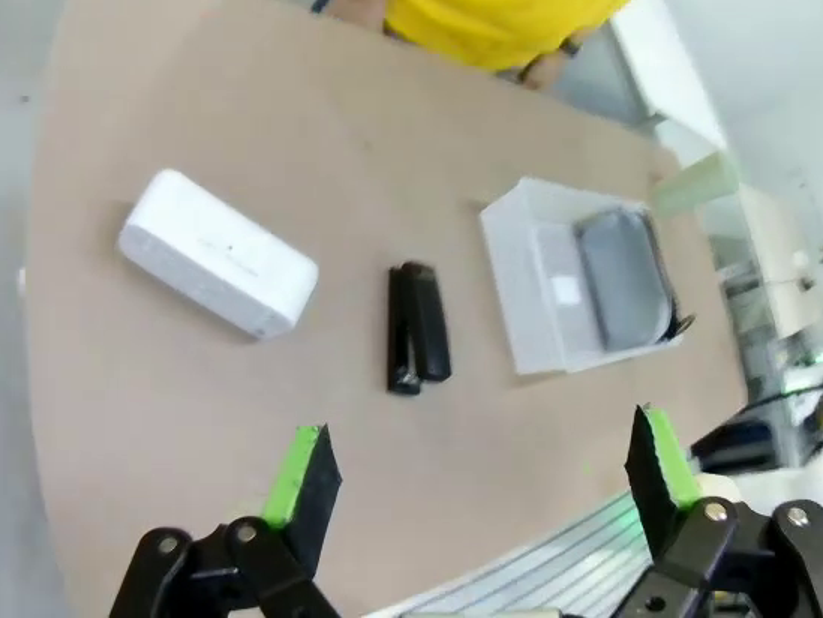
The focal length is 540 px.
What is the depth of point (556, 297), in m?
0.679
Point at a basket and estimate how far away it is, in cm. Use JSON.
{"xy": [502, 266], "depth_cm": 60.0}
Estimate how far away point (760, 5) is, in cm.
253.5
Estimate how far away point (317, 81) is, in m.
0.525
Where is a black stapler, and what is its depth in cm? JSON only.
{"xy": [417, 326], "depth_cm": 46.6}
